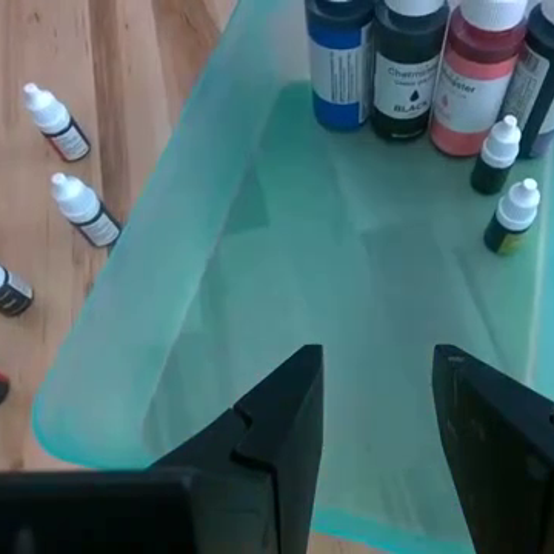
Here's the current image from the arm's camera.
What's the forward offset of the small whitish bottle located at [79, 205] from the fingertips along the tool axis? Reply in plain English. 142 millimetres.
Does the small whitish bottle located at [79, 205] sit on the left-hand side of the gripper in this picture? Yes
